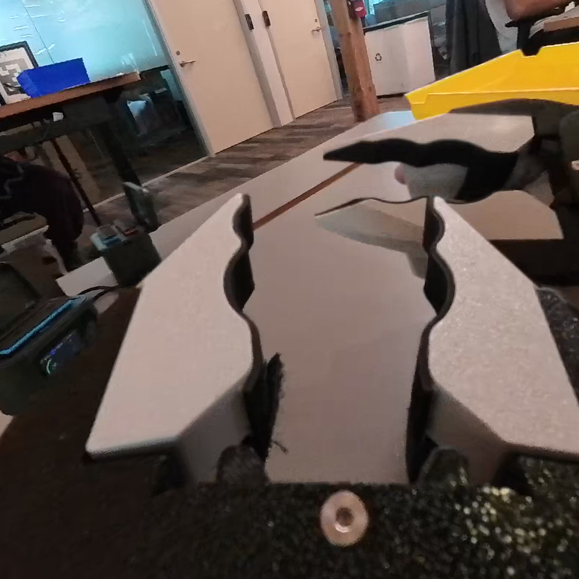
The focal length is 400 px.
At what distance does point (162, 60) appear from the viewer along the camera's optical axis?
3689 mm

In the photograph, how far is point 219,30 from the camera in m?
3.90

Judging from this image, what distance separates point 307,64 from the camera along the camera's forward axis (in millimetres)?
4616

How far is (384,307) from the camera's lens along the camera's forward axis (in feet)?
0.95

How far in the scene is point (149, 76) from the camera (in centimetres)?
368.4

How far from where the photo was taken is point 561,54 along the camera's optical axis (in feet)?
1.37

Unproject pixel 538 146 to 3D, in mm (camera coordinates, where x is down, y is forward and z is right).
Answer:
(-68, 169, 118)

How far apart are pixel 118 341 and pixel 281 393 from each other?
0.18 meters

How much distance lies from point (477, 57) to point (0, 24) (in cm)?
332.4

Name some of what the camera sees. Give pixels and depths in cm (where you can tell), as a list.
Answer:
- small lit screen (62, 354)
- blue bin (54, 77): 158.6 cm
- wooden desk (15, 111): 130.7 cm
- grey tabletop (337, 371): 25.5 cm
- small dark box (124, 251): 43.1 cm

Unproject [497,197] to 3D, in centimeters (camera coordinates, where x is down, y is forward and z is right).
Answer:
(-4.0, 15.8, 8.9)

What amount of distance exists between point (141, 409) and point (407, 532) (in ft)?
0.15

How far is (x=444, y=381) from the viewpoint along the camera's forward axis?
0.07 meters

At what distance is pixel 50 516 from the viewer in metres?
0.06
